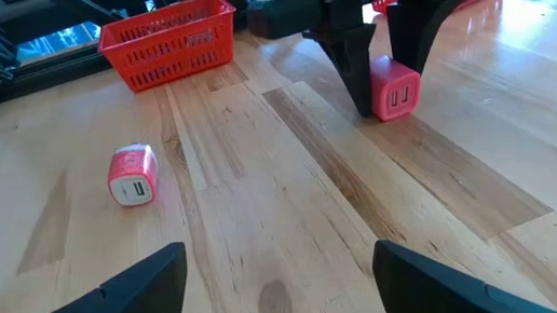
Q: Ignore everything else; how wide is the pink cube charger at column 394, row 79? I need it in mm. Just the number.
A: 33
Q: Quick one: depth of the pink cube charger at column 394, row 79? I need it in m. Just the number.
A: 0.249
